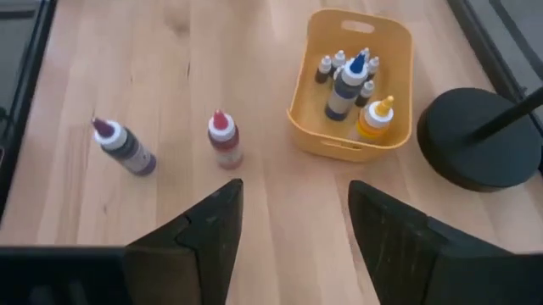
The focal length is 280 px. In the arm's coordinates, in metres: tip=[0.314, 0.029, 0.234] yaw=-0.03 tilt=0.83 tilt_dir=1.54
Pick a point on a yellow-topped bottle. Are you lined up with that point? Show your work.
Yellow-topped bottle: pixel (376, 115)
Where the gripper would land if it went straight down: (278, 259)
Gap right in the image ≈ 0.104 m
Gap up in the image ≈ 0.136 m
Image right, in the arm's axes = (cos(yaw), sin(yaw)) = (cos(-0.03), sin(-0.03)) = (1.000, -0.030)
Image up, in the arm's axes = (-sin(yaw), cos(yaw)) = (0.030, 1.000)
Move = gap right × image right + gap up × image up = 0.104 × (1.000, -0.030) + 0.136 × (0.030, 1.000) = (0.108, 0.133) m
Target = tip + move = (0.314, 0.029) + (0.108, 0.133) = (0.422, 0.162) m
Distance to move = √(0.108² + 0.133²) = 0.171 m
Lined up (within 0.02 m)? 0.171 ≥ 0.02, so no
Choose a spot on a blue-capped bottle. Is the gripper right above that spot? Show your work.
Blue-capped bottle: pixel (349, 80)
Where the gripper would land if it went straight down: (278, 259)
Gap right in the image ≈ 0.082 m
Gap up in the image ≈ 0.188 m
Image right, in the arm's axes = (cos(yaw), sin(yaw)) = (cos(-0.03), sin(-0.03)) = (1.000, -0.030)
Image up, in the arm's axes = (-sin(yaw), cos(yaw)) = (0.030, 1.000)
Move = gap right × image right + gap up × image up = 0.082 × (1.000, -0.030) + 0.188 × (0.030, 1.000) = (0.088, 0.186) m
Target = tip + move = (0.314, 0.029) + (0.088, 0.186) = (0.402, 0.215) m
Distance to move = √(0.088² + 0.186²) = 0.206 m
Lined up (within 0.02 m)? 0.206 ≥ 0.02, so no
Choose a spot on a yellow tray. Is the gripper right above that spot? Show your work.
Yellow tray: pixel (342, 30)
Where the gripper would land if it went straight down: (278, 259)
Gap right in the image ≈ 0.096 m
Gap up in the image ≈ 0.312 m
Image right, in the arm's axes = (cos(yaw), sin(yaw)) = (cos(-0.03), sin(-0.03)) = (1.000, -0.030)
Image up, in the arm's axes = (-sin(yaw), cos(yaw)) = (0.030, 1.000)
Move = gap right × image right + gap up × image up = 0.096 × (1.000, -0.030) + 0.312 × (0.030, 1.000) = (0.105, 0.309) m
Target = tip + move = (0.314, 0.029) + (0.105, 0.309) = (0.419, 0.338) m
Distance to move = √(0.105² + 0.309²) = 0.326 m
Lined up (within 0.02 m)? 0.326 ≥ 0.02, so no
